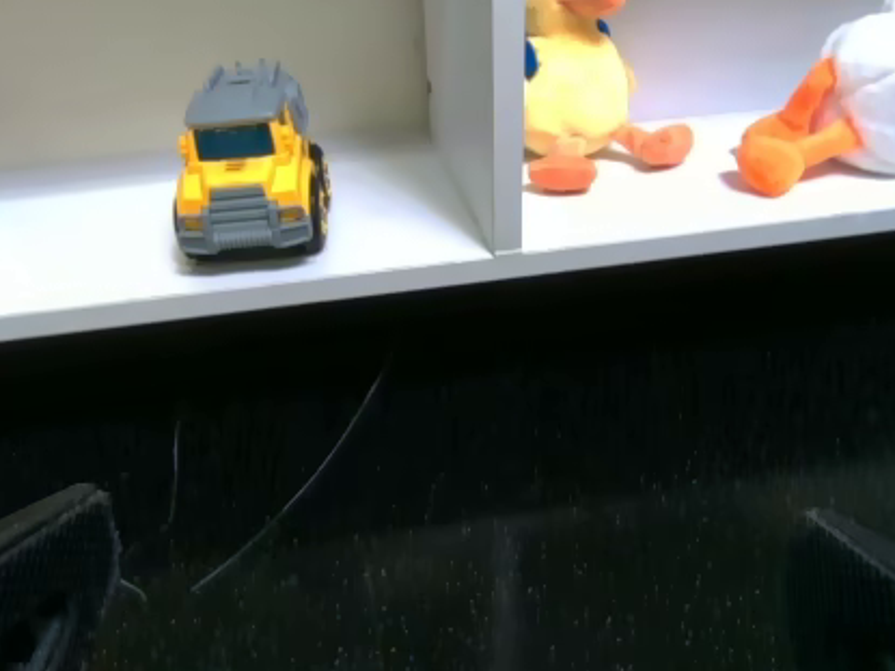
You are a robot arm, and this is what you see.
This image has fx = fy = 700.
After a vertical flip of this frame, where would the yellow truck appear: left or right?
Left
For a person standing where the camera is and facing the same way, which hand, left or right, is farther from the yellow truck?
Right
